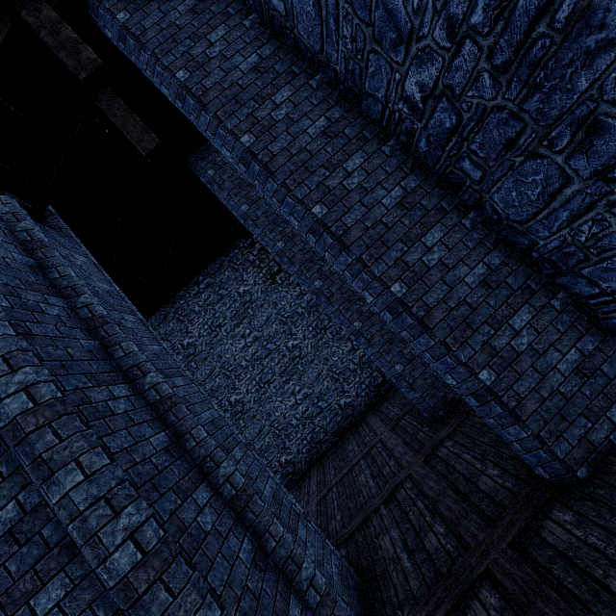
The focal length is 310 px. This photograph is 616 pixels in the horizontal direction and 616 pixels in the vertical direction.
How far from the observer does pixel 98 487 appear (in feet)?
8.07

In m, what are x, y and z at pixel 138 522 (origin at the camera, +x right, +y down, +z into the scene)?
(-1.35, 1.71, 2.45)

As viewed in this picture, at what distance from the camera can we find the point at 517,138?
119 inches

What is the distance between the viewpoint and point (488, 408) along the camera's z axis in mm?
3824

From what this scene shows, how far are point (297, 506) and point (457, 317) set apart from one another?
406cm

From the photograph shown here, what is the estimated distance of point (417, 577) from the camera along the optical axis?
4230mm

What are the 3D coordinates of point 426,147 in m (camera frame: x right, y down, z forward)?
(1.54, -2.08, 4.00)

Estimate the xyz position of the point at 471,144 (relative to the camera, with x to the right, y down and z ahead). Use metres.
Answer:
(1.83, -1.83, 3.46)

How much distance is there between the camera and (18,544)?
2660 millimetres

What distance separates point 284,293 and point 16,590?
1240 cm

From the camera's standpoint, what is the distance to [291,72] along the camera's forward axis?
457 centimetres

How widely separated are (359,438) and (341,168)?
965 centimetres

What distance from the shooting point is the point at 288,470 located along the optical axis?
521 inches

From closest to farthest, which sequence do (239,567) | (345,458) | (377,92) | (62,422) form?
(62,422) → (239,567) → (377,92) → (345,458)

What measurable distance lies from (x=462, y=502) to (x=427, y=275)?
356 centimetres

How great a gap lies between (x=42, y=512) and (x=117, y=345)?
6.27 ft

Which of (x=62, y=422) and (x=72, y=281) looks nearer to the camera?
(x=62, y=422)

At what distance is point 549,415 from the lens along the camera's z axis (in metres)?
3.67

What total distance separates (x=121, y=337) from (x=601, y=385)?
610cm

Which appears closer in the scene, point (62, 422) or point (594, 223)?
point (62, 422)

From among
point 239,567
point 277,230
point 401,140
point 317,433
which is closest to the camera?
point 239,567

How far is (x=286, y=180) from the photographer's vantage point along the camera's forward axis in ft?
14.0
